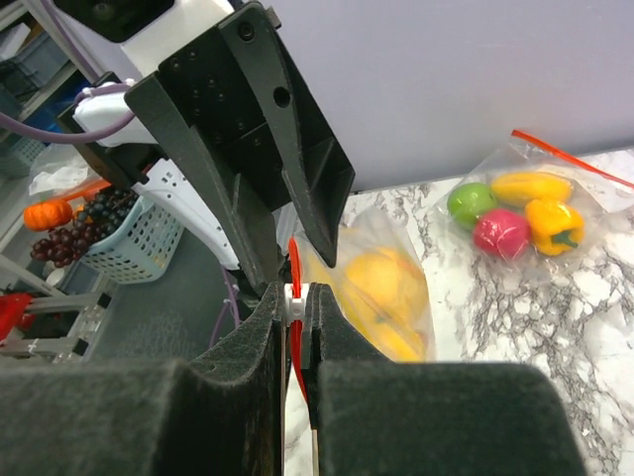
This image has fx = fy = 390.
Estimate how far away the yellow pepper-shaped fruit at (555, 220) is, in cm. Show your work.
Physical span ≈ 8.1 cm
Endpoints: (549, 198), (564, 251)
Apparent span = √((564 − 549)² + (251 − 198)²) = 55 px
Distance from the camera = focal length × physical span ÷ apparent span = 390 × 8.1 ÷ 55 = 57.4 cm
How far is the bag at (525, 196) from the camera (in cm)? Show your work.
Physical span ≈ 22.3 cm
Endpoints: (482, 162), (590, 247)
Apparent span = √((590 − 482)² + (247 − 162)²) = 137 px
Distance from the camera = focal length × physical span ÷ apparent span = 390 × 22.3 ÷ 137 = 63.5 cm
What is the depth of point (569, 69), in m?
0.610
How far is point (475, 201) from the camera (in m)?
0.627
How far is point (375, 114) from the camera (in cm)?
72.8
